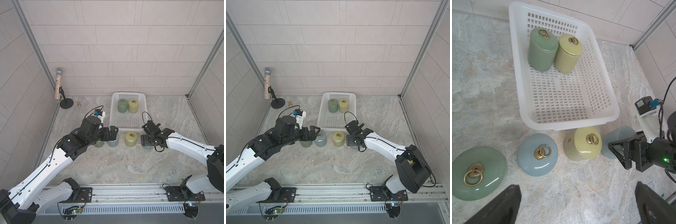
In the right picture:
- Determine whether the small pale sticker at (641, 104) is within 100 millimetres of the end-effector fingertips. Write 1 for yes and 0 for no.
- 0
